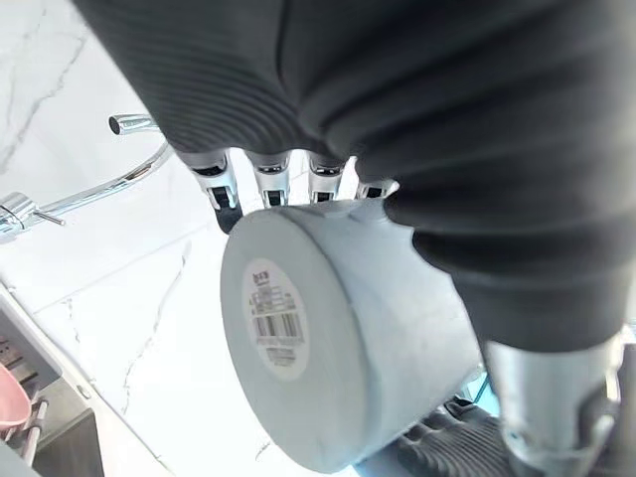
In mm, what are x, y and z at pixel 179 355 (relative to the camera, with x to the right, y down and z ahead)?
(-309, 228, 635)

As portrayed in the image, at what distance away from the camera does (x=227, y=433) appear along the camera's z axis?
716 mm

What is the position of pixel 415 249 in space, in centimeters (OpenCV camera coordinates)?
(2.2, 0.1, 7.4)

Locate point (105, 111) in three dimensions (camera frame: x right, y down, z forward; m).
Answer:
(-0.386, -0.236, 0.529)

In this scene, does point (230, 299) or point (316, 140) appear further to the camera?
point (230, 299)

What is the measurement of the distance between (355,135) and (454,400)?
0.11m

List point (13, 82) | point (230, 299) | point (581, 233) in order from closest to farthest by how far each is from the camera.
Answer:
point (581, 233) → point (230, 299) → point (13, 82)

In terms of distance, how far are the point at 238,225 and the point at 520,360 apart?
93mm

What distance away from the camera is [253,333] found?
0.11 meters

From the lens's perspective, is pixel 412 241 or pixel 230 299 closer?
pixel 412 241

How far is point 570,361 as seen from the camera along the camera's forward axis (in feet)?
0.21

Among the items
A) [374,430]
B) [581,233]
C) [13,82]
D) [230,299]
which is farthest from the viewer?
[13,82]

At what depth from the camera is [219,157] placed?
0.12 metres

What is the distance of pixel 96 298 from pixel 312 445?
60.5 centimetres

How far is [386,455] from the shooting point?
120 mm

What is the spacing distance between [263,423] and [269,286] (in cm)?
6.5

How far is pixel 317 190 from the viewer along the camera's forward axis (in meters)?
0.17

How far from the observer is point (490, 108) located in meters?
0.05

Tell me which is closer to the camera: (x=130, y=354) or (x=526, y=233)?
(x=526, y=233)

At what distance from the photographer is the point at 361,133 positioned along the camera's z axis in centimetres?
6.2

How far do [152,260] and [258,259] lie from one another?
0.58 meters

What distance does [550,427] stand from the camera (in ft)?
0.23

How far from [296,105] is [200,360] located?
71.3cm
